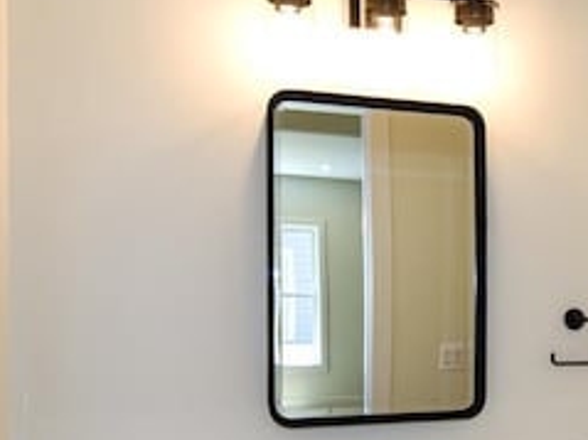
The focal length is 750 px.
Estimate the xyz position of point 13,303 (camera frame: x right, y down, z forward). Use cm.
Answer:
(-58, 19, 178)

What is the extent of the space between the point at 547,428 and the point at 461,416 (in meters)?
0.25

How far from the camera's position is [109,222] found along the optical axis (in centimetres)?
184

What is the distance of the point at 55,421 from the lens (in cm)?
176

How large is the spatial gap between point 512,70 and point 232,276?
0.92m

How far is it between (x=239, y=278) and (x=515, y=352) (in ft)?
2.40

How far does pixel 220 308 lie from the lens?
185 cm

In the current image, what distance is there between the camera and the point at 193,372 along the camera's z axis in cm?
182

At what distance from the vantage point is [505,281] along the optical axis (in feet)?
6.34

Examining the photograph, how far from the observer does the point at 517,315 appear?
6.31 feet

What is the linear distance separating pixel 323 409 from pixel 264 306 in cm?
29

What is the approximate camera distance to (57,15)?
1.89 meters

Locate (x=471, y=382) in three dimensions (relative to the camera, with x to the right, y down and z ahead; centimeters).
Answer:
(45, 42, 187)

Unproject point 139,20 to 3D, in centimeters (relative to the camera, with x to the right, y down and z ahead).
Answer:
(-33, -44, 192)

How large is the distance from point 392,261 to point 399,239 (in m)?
0.06

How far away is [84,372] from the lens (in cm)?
179

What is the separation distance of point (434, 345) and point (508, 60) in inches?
31.1

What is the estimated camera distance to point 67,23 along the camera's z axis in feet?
6.21
